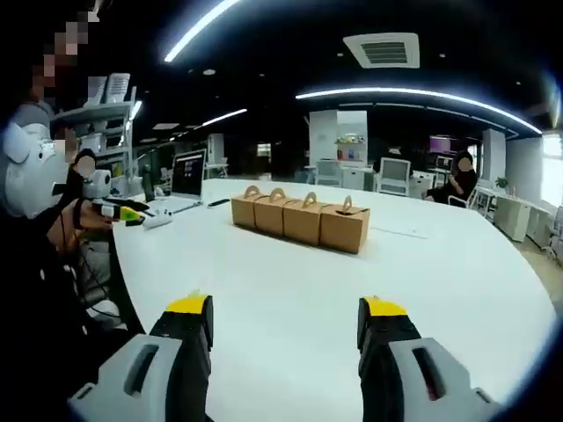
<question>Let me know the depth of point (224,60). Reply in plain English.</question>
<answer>The distance between the lens and point (224,60) is 6.7 feet.</answer>
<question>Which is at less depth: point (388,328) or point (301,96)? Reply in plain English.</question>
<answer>Of point (388,328) and point (301,96), the lower depth value goes to point (388,328).</answer>
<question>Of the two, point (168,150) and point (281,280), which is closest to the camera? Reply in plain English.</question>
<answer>Between point (168,150) and point (281,280), the one more in the foreground is point (281,280).</answer>
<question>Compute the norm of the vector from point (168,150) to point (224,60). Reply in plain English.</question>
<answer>Point (168,150) and point (224,60) are 13.5 feet apart.</answer>
